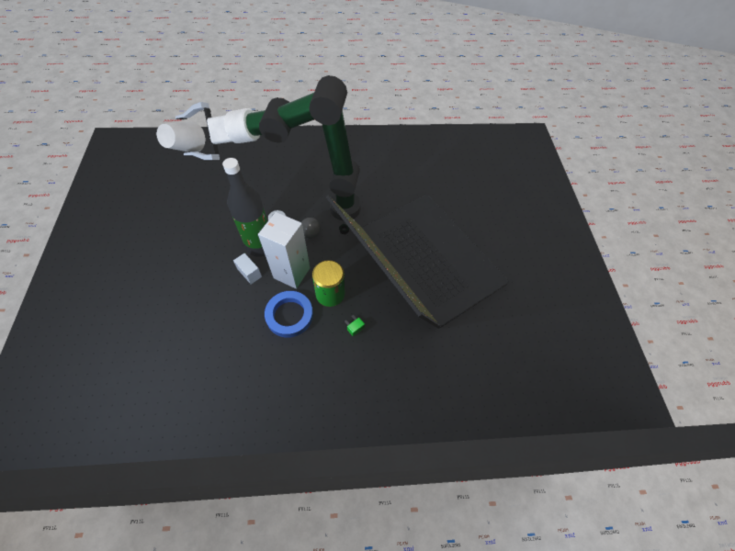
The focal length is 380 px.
Less than 140 centimeters between the lens and the box seen at column 285, row 249? (yes/no)
yes
From the viewpoint of this shot, is the bottle seen at column 245, row 208 under 40 centimeters away? (yes/no)
no
how far away is point column 79, row 544 from the camera in this shot
About 129.8 centimeters from the camera.
If you measured straight from point column 146, row 236 to the bottle seen at column 245, row 208 with a ruler, what would you get?
My estimate is 38.1 centimeters.
Pick the nearer of point column 45, row 153 and point column 146, row 236.
It looks like point column 146, row 236 is nearer.
